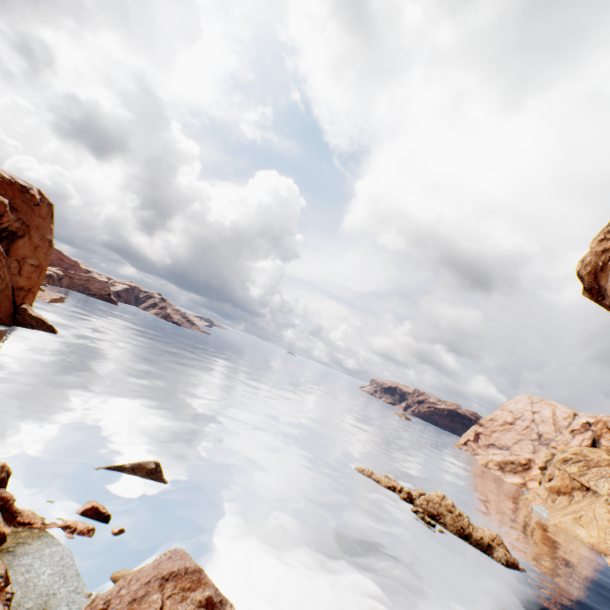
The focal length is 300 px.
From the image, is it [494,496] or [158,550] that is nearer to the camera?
[158,550]

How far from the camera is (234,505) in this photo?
20562 mm

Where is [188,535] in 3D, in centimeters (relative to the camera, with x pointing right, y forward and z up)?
(-622, 1625, -1226)

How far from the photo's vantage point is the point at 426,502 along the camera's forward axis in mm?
33500

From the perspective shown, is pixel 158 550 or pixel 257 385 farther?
pixel 257 385

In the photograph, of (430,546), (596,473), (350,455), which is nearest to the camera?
(430,546)

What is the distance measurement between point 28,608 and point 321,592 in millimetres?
12844

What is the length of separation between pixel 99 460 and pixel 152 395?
54.1 ft

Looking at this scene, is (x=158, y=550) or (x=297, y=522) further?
(x=297, y=522)

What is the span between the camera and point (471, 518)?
37875 millimetres

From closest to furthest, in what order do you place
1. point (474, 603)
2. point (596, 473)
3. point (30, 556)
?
point (30, 556)
point (474, 603)
point (596, 473)

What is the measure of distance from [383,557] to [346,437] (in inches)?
1277

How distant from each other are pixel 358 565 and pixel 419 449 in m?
60.5

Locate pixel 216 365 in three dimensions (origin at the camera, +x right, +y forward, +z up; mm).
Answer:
(-21481, 74312, -14746)

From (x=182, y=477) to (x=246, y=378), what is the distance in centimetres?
5145

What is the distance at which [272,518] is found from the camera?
20750 millimetres

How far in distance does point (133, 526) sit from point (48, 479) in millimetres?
5401

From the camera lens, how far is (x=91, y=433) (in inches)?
880

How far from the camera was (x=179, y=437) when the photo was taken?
27.4m

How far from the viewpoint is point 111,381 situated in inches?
1350

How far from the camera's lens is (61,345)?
132ft

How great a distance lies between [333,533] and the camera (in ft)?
72.2

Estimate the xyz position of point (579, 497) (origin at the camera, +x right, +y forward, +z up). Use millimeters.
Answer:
(51913, 57781, -36384)
